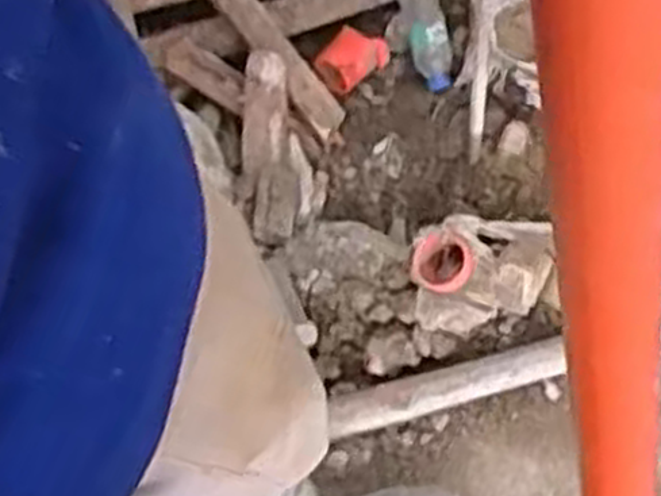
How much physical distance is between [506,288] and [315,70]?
421 mm

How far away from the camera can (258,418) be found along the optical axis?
2.763 feet

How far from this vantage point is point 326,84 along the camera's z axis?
5.150ft

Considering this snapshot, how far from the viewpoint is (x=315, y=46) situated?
1587 millimetres

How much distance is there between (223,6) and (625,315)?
1.258 meters

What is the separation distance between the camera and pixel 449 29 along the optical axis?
5.110ft

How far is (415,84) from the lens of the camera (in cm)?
155.6

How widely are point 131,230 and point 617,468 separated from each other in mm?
198

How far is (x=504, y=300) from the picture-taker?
139.3cm

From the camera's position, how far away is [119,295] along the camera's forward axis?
1.322ft

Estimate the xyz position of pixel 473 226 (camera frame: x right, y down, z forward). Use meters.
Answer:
(0.193, -0.029, 1.410)

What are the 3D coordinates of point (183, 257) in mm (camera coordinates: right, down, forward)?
(-56, 3, 446)

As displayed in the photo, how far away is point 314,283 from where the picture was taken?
57.43 inches

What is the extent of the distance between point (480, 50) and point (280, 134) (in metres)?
0.304

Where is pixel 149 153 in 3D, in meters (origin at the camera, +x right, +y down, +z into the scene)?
(-0.064, -0.035, 0.412)

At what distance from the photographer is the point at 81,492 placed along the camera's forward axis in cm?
41.2
